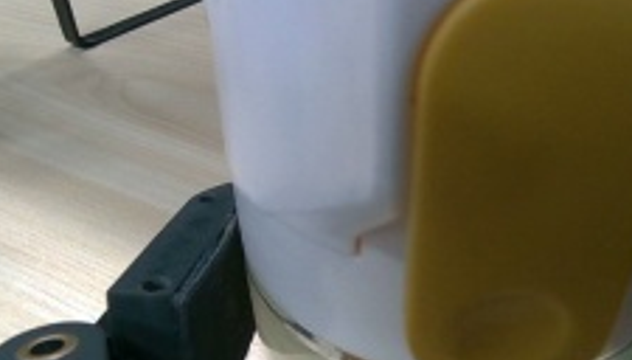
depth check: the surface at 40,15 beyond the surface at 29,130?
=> yes
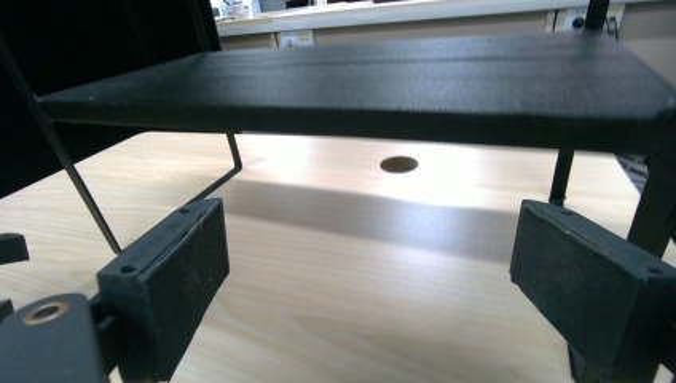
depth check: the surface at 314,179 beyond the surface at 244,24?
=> no
